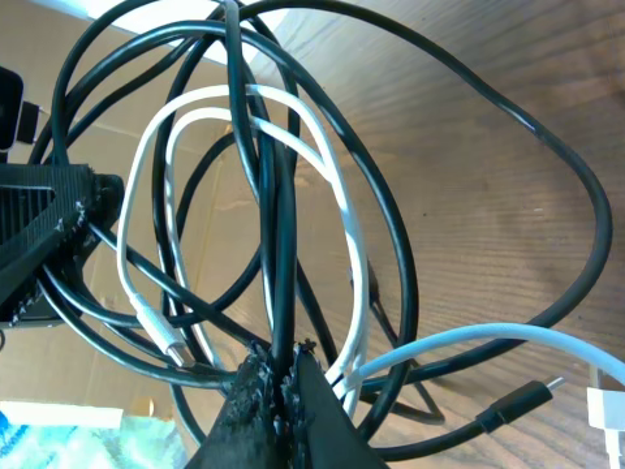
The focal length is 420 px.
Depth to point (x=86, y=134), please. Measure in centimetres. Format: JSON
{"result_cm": 83.7}
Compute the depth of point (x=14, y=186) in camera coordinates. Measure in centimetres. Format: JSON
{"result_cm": 14.3}
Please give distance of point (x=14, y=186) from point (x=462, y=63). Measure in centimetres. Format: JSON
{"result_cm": 27.9}
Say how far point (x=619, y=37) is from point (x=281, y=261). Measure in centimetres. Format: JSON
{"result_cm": 20.5}
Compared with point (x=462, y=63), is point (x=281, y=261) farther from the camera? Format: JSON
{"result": false}
